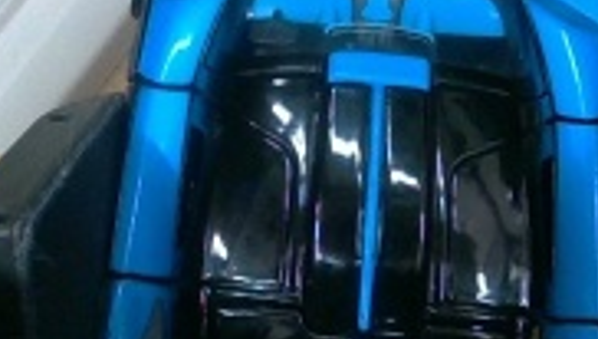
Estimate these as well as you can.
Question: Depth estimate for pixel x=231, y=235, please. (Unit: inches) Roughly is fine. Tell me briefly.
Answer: Approximately 3 inches.

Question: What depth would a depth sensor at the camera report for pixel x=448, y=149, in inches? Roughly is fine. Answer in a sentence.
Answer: I'd estimate 3 inches.

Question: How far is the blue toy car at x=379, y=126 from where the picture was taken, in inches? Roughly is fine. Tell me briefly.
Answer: Roughly 3 inches.

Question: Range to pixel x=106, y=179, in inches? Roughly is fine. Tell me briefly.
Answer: 3 inches or so.

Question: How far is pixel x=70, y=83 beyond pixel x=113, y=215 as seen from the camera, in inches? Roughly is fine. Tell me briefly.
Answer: Around 5 inches, I think.

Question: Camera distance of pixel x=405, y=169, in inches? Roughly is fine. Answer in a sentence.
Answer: Its depth is about 3 inches.

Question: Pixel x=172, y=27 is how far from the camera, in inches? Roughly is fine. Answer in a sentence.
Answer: I'd say 3 inches.

